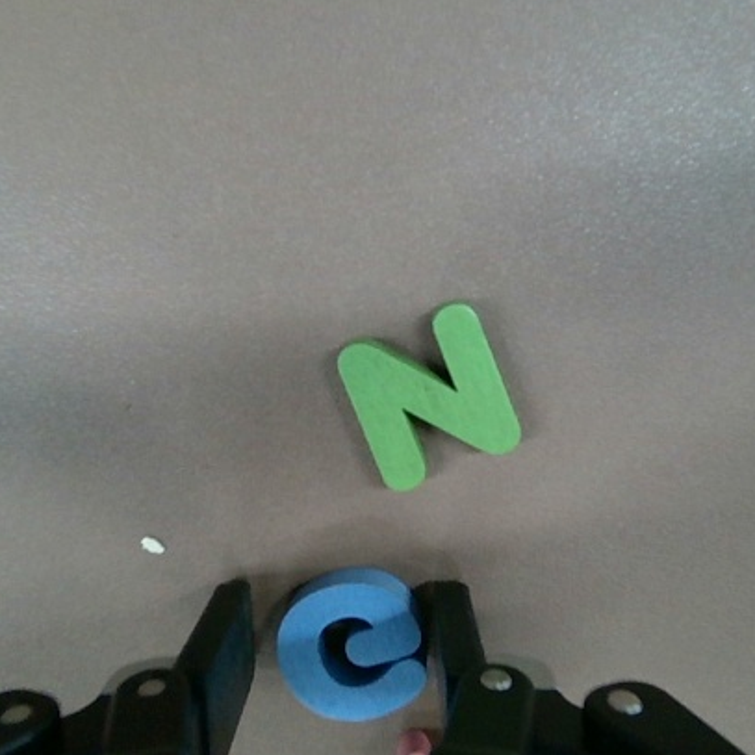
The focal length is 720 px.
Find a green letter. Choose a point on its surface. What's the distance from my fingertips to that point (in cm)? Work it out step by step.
Where the fingertips would meet: pixel (340, 620), depth ≈ 16.4 cm
Green letter: pixel (390, 388), depth ≈ 14.2 cm
Ahead = object depth - fingertip depth = 14.2 - 16.4 = -2.2 cm
Right of the fingertips ≈ 1.1 cm
Down from the fingertips ≈ -5.4 cm
Total distance = sqrt(ahead^2 + right^2 + down^2) = sqrt((-2.2)^2 + 1.1^2 + (-5.4)^2) = 5.9 cm
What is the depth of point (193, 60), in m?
0.14
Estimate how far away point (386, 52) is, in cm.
14.2
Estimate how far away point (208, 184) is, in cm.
14.6
